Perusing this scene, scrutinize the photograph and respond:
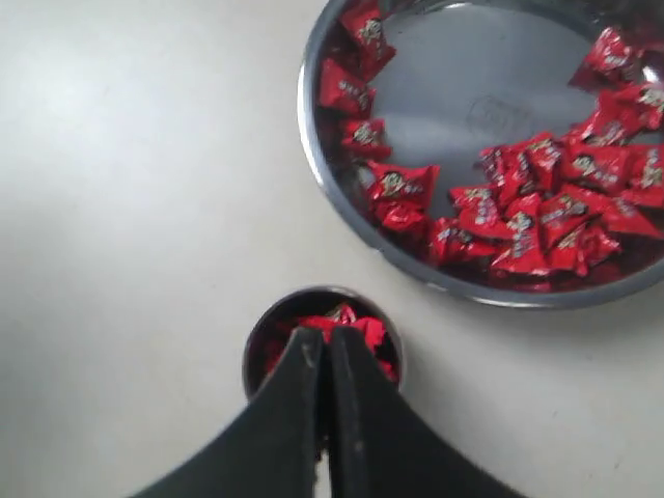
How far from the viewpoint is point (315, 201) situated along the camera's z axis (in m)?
0.303

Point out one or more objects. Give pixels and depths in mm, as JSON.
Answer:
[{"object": "cup", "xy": [255, 341], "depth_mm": 210}, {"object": "candies", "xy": [538, 218], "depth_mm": 273}, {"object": "bowl", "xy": [457, 93], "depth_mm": 313}]

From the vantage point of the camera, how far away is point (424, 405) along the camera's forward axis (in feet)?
0.895

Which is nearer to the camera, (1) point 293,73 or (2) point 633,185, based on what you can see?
(2) point 633,185

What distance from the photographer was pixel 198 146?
0.317 metres

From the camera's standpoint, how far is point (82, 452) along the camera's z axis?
280 millimetres

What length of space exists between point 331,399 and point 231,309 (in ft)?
0.656

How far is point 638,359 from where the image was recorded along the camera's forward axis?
271 millimetres

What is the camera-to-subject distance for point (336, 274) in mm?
292

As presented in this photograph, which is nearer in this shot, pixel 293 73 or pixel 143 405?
pixel 143 405

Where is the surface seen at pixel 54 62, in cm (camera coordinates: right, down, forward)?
(-18.1, -10.8, 33.8)

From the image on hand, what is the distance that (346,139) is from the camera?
0.286 m

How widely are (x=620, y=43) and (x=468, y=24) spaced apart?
3.44 inches

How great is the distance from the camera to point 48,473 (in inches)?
10.98

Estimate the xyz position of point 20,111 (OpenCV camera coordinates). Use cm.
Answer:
(-19.9, -7.5, 33.1)

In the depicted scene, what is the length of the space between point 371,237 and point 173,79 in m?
0.174

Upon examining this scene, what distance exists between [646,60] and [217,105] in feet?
0.837

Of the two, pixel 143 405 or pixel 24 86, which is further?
pixel 24 86
